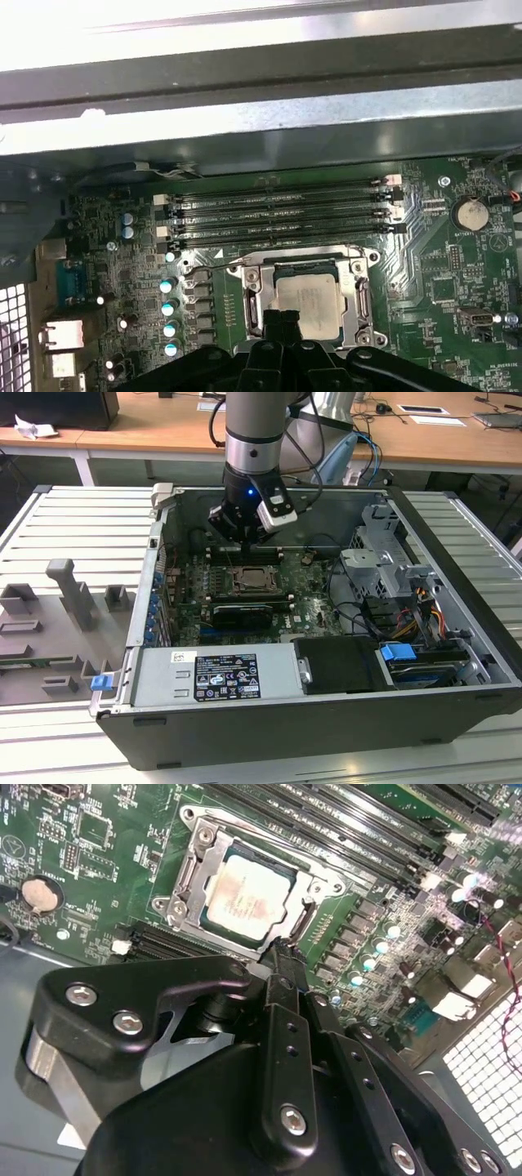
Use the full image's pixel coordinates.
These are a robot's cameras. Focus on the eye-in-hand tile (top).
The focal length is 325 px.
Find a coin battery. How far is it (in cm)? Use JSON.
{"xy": [470, 214], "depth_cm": 21.0}
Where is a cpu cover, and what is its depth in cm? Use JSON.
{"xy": [253, 300], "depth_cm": 21.3}
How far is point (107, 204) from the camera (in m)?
0.222
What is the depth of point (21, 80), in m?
0.071
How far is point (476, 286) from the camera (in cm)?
21.5
